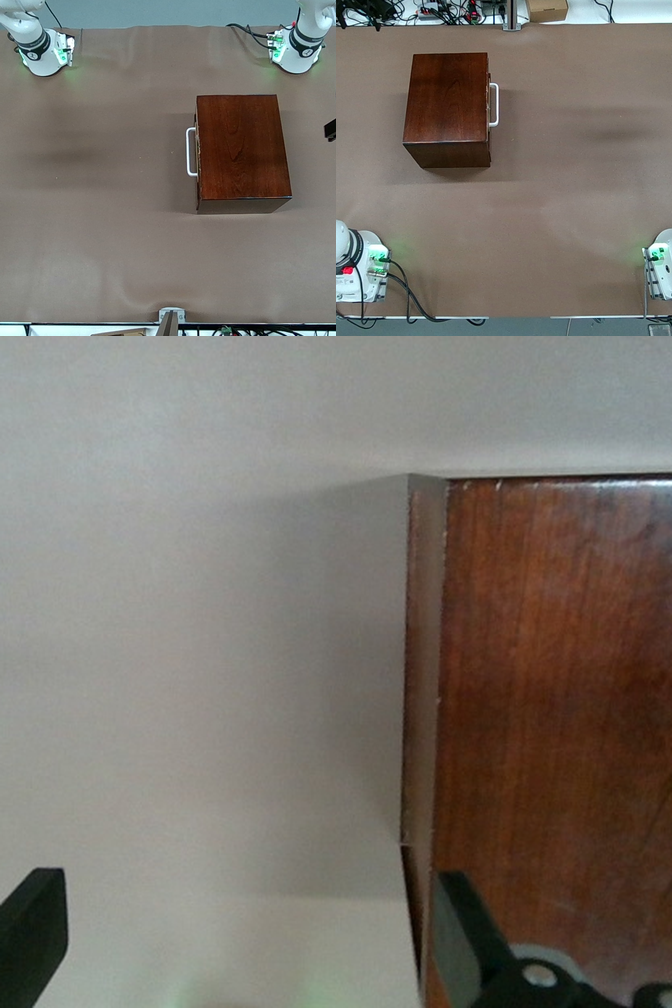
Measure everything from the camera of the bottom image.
Operator: Find the distance between the box at 607,741 and the camera. I need it in cm. Number only.
Robot: 33.1
Operator: Is the box at 607,741 sitting left or right of the fingertips?
Robot: right
Operator: up or down, gripper frame, gripper line to the box at 607,741, how far
I need it in cm.
Robot: up 0.8
